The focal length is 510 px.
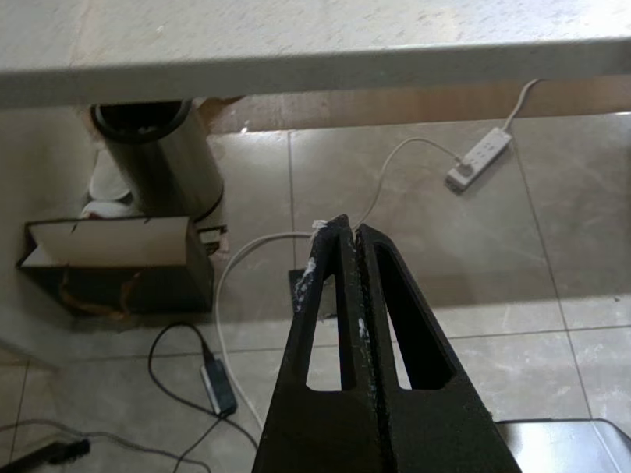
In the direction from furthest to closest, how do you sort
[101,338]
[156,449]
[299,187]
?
[299,187]
[101,338]
[156,449]

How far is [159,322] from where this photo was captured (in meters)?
1.145

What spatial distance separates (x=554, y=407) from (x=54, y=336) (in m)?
1.070

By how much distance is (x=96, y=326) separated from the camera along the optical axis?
114.4 cm

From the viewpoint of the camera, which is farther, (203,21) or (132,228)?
(132,228)

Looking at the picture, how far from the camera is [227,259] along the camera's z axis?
122.1cm

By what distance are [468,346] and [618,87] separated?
931 mm

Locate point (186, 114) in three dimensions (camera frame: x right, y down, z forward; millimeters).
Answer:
(-264, -250, 1047)

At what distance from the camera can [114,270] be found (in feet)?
3.051

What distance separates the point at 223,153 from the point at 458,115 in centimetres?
65.4

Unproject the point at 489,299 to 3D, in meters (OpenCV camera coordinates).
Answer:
(0.401, 0.146, 1.172)

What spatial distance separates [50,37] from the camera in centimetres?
37.1

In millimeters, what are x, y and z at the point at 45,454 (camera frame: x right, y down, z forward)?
(-525, 425, 955)

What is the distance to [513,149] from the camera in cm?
137.1

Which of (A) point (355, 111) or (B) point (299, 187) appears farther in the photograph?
(A) point (355, 111)

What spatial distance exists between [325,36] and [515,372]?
950 mm

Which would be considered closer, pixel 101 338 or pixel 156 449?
pixel 156 449

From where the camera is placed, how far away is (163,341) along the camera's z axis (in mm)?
1125

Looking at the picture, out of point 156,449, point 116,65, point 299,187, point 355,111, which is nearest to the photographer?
point 116,65

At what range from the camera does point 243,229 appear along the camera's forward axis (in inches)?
49.52

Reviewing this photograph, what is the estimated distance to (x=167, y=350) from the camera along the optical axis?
1.115m

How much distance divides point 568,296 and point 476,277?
0.213 meters

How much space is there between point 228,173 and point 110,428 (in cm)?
67.4
